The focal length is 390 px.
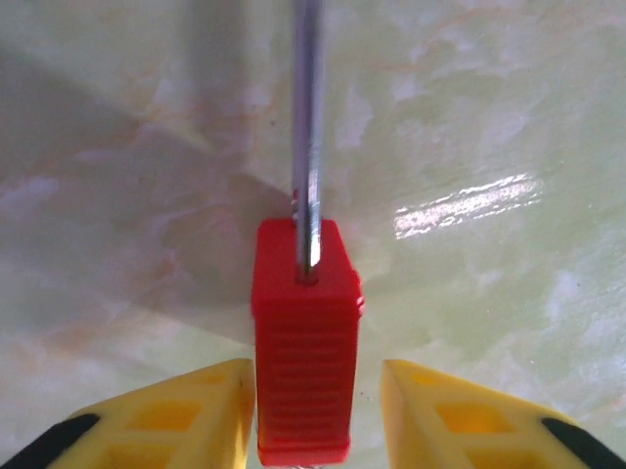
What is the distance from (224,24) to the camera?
84 millimetres

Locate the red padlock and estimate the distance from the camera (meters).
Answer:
(304,333), 0.072 meters

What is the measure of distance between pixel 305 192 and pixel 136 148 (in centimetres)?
4.3

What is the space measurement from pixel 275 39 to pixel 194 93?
0.073ft

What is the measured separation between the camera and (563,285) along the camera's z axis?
0.12 m

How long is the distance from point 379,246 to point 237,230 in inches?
1.55

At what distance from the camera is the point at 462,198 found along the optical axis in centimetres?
10.4

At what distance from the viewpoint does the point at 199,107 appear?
90mm

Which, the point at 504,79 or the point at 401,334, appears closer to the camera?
the point at 504,79

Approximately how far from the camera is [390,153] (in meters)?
0.10

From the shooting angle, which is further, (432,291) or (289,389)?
(432,291)

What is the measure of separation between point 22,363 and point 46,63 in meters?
0.09

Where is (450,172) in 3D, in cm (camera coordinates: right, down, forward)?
(3.6, -1.6, 10.1)

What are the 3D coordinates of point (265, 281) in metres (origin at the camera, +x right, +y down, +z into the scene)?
(-0.009, 0.009, 0.074)

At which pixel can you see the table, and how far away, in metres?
(489,117), 0.096 metres

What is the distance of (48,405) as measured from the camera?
12.2cm

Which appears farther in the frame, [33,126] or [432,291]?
[432,291]

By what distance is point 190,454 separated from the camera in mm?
54

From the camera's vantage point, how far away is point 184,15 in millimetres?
82
